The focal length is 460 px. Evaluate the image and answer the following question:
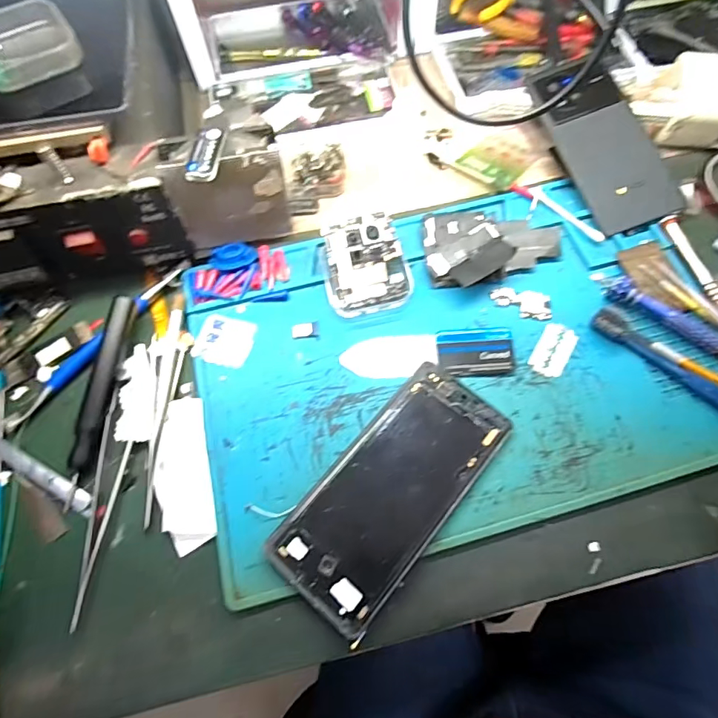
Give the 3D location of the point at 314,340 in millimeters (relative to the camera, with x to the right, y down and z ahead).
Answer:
(-33, -13, 341)

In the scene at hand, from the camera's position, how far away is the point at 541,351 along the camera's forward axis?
0.332 meters

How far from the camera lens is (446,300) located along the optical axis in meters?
0.350

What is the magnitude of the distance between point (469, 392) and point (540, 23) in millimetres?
387

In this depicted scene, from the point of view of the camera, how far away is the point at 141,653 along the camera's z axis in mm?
263

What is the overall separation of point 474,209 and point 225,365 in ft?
0.768

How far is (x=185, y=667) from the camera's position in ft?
0.852

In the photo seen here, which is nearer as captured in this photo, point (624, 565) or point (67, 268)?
point (624, 565)

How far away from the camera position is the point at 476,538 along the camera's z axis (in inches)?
11.02

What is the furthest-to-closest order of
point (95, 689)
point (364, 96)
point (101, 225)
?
1. point (364, 96)
2. point (101, 225)
3. point (95, 689)

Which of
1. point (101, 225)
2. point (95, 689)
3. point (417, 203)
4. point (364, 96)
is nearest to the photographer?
point (95, 689)

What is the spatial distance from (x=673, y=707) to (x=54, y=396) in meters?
0.588

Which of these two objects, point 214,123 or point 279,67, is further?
point 279,67

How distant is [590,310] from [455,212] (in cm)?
12.9

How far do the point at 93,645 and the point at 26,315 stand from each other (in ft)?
0.787

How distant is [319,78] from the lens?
1.492 ft

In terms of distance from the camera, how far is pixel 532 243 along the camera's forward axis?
363 mm

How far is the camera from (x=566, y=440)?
0.999ft

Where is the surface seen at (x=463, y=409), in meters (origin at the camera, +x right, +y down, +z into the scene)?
(0.070, 0.034, 0.309)

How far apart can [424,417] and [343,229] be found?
15.4 cm

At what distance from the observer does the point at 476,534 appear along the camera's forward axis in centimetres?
28.0

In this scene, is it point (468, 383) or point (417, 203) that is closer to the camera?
point (468, 383)

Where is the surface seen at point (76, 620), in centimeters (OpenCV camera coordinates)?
(-16.2, 14.9, 26.3)
